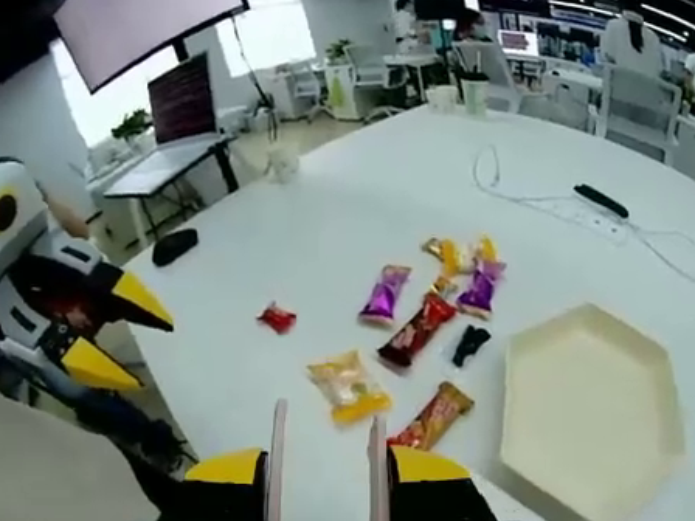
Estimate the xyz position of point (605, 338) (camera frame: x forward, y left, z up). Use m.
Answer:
(0.258, -0.273, -0.071)

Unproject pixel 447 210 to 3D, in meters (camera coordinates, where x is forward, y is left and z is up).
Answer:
(0.505, -0.159, 0.082)

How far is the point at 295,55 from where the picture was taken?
4400 millimetres

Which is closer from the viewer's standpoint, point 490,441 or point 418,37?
point 490,441

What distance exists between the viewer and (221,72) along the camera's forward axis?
12.779 feet

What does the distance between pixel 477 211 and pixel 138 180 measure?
78.6 cm

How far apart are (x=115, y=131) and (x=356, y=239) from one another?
265.4cm

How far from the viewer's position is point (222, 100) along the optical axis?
160.48 inches

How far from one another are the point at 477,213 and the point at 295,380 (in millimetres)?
367

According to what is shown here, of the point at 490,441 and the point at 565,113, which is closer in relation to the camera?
the point at 490,441

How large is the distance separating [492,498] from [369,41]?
630.4 centimetres

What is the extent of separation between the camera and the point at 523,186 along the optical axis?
53.4 centimetres

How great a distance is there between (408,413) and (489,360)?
0.096 m

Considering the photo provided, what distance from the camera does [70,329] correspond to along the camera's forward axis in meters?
0.141

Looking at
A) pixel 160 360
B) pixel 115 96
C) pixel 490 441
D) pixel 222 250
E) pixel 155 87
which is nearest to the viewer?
pixel 490 441

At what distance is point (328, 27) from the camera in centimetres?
448.3

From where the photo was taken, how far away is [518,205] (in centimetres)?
48.8

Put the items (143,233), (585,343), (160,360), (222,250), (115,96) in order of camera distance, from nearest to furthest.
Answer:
1. (585,343)
2. (160,360)
3. (222,250)
4. (143,233)
5. (115,96)

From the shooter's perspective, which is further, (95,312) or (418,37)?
(418,37)

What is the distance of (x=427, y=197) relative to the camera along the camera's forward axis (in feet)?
1.786

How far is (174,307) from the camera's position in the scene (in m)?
0.433

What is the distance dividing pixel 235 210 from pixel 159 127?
0.516 meters

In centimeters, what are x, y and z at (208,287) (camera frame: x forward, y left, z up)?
(45.5, 20.5, -3.7)
